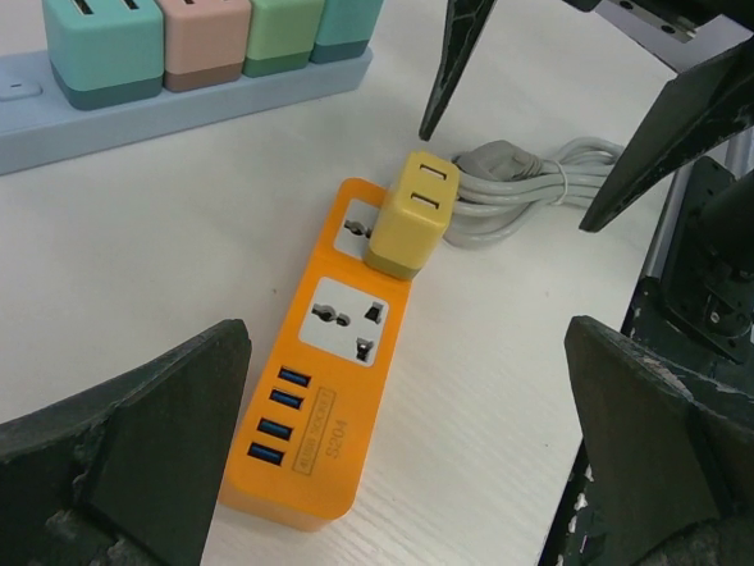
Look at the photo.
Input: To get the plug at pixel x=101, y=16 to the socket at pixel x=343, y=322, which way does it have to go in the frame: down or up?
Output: down
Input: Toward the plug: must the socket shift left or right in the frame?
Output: left
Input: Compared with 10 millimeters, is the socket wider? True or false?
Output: true
